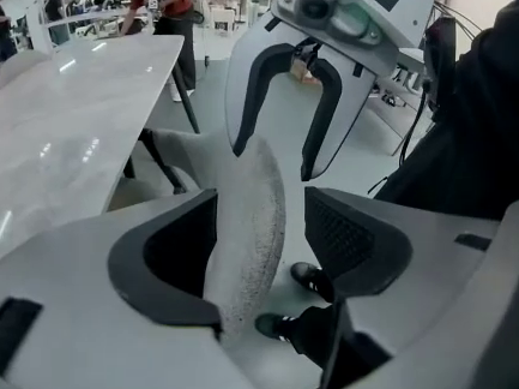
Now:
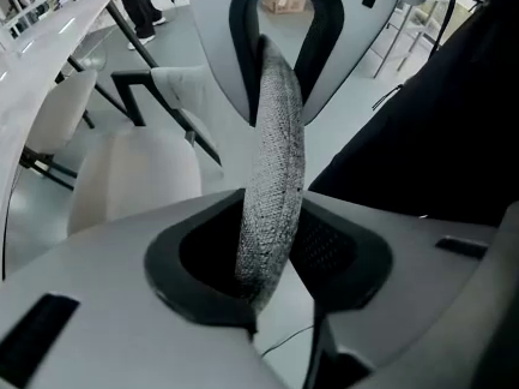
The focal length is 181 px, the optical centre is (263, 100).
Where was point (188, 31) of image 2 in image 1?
[220, 85]
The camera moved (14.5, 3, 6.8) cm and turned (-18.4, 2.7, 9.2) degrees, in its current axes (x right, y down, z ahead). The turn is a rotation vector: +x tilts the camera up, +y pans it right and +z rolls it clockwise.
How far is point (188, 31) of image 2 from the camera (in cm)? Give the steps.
Match in image 1: (220, 85)
Lens distortion: too large to triangulate
Estimated depth ≈ 182.8 cm
